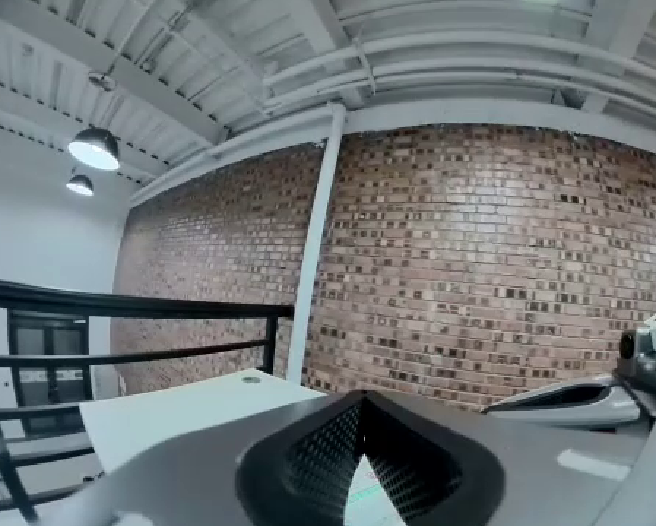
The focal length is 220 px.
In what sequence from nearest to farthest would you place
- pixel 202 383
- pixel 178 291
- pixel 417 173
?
pixel 202 383 < pixel 417 173 < pixel 178 291

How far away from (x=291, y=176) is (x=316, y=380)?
163.9 centimetres

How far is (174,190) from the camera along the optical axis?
313.8 centimetres

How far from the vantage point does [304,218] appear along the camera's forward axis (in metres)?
1.712

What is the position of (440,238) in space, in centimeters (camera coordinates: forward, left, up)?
(119.7, -65.6, 15.4)

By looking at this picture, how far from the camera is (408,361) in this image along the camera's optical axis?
1.133 m

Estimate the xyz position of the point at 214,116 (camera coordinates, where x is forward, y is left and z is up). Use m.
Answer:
(2.414, 1.437, 1.807)

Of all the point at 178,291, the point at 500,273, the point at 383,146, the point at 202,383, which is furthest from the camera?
the point at 178,291

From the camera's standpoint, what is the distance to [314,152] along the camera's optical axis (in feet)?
5.977

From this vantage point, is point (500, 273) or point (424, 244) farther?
point (424, 244)

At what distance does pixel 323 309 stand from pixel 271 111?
179.7 cm

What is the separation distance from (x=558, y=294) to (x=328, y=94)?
2.339 metres

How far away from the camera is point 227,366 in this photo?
6.032ft

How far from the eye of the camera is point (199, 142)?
2.491 meters

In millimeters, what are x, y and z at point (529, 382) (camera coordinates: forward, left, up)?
(778, -1059, -625)

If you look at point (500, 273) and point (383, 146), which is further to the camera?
point (383, 146)

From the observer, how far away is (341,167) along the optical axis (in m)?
1.656

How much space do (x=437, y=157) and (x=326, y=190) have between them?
78.0 cm

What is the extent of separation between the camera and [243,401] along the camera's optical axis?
54.6cm

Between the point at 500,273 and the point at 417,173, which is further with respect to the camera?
the point at 417,173

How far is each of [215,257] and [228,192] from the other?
2.341 feet

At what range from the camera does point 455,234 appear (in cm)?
116.0

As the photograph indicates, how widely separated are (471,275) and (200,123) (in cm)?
317.5
